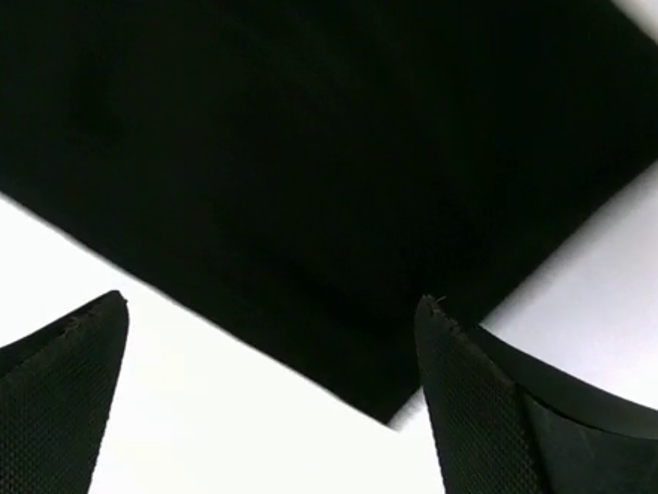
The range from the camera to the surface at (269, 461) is 30 centimetres.
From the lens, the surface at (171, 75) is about 20 centimetres away.
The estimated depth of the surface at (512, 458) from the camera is 9 centimetres.
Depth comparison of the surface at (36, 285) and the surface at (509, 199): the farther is the surface at (36, 285).
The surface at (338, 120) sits 20 centimetres from the camera.
